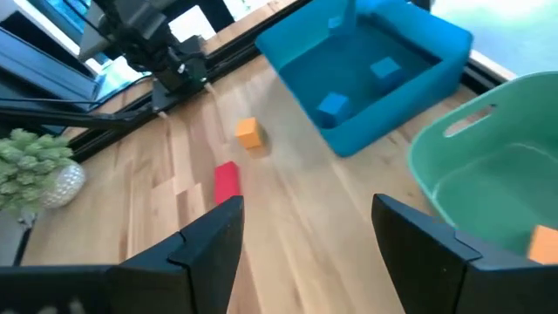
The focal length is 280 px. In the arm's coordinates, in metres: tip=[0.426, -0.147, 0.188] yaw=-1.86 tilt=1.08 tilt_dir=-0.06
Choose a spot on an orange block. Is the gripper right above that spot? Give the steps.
Orange block: at (544, 240)
Spot straight below the gripper: (380, 306)
Gap right in the image ≈ 0.131 m
Gap up in the image ≈ 0.033 m
Image right, in the arm's axes = (cos(yaw), sin(yaw)) = (cos(-1.86), sin(-1.86)) = (-0.285, -0.958)
Image up, in the arm's axes = (-sin(yaw), cos(yaw)) = (0.958, -0.285)
Move = gap right · image right + gap up · image up = 0.131 · (-0.285, -0.958) + 0.033 · (0.958, -0.285) = (-0.006, -0.135) m
Target = tip + move = (0.426, -0.147) + (-0.006, -0.135) = (0.420, -0.282) m
Distance to move = √((-0.006)² + (-0.135)²) = 0.135 m
Lined up (within 0.02 m)? 0.135 ≥ 0.02, so no
